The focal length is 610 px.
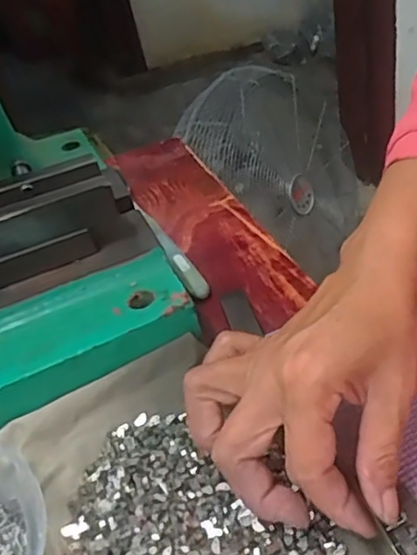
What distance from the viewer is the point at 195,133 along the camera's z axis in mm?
1118

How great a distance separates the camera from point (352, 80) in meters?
1.72

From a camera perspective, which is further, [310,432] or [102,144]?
[102,144]

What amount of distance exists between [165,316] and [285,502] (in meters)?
0.13

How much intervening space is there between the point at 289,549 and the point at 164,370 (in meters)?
0.12

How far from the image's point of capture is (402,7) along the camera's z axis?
4.631ft

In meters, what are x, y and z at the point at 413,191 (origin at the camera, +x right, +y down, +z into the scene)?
(0.112, -0.046, 0.316)

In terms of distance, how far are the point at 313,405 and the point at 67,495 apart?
14.5 centimetres

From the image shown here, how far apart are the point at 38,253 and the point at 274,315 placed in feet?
0.49

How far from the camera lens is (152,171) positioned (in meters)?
0.59

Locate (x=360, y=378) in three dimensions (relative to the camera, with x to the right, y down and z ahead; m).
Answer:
(0.067, 0.044, 0.260)

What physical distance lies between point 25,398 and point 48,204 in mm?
104

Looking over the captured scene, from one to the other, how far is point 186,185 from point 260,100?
2.200ft

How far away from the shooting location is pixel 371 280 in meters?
0.28

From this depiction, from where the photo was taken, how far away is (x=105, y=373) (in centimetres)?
36.0

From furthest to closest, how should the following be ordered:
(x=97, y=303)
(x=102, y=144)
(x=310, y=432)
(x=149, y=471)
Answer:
1. (x=102, y=144)
2. (x=97, y=303)
3. (x=149, y=471)
4. (x=310, y=432)

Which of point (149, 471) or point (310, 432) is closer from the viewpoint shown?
point (310, 432)

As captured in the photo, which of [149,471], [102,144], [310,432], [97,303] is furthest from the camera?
[102,144]

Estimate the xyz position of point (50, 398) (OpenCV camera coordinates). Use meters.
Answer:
(-0.080, 0.063, 0.354)

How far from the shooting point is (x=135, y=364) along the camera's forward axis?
0.36 meters

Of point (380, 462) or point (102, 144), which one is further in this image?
point (102, 144)

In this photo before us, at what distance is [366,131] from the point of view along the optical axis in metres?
1.76

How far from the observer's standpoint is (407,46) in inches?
58.08
